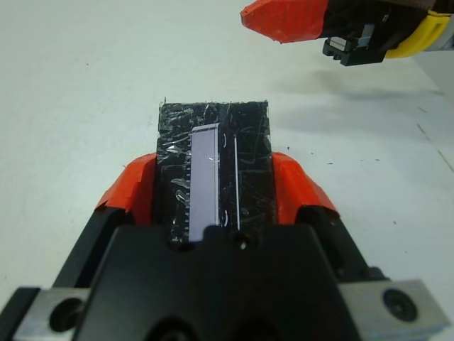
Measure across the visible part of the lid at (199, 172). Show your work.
True size ~ 5.9 cm
Endpoints: (155, 173), (272, 171)
Size in pixels = sqrt((272 - 155)**2 + (173 - 171)**2) = 117 px
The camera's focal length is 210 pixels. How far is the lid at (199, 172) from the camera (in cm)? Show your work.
Depth = focal length * true size / size in pixels = 210 * 5.9 / 117 = 10.6 cm
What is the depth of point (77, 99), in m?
0.193
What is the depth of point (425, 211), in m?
0.149
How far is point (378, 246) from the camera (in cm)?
13.7
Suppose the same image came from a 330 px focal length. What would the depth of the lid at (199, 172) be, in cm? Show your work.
Depth = focal length * true size / size in pixels = 330 * 5.9 / 117 = 16.6 cm
